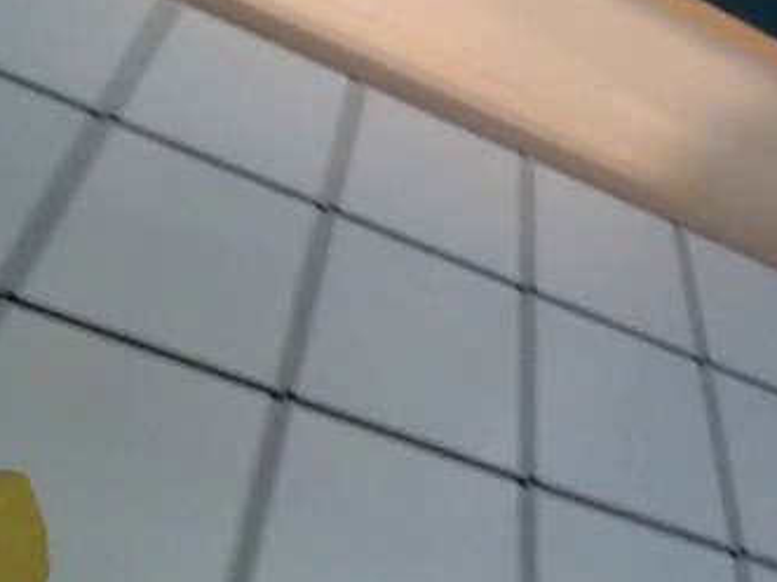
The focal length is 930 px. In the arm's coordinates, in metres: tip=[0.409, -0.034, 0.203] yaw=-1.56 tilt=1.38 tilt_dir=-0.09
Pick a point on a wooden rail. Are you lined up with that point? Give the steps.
Wooden rail: at (487, 15)
Going straight down, the gripper lands: below the image
Offset right in the image ≈ 0.080 m
Offset up in the image ≈ 0.379 m
Image right, in the arm's axes = (cos(yaw), sin(yaw)) = (cos(-1.56), sin(-1.56)) = (0.011, -1.000)
Image up, in the arm's axes = (-sin(yaw), cos(yaw)) = (1.000, 0.011)
Move = offset right * image right + offset up * image up = 0.080 * (0.011, -1.000) + 0.379 * (1.000, 0.011) = (0.380, -0.076) m
Goal = tip + move = (0.409, -0.034) + (0.380, -0.076) = (0.789, -0.110) m
Distance to move = sqrt(0.380^2 + (-0.076)^2) = 0.388 m
Lined up (within 0.02 m)? 0.388 >= 0.02, so no
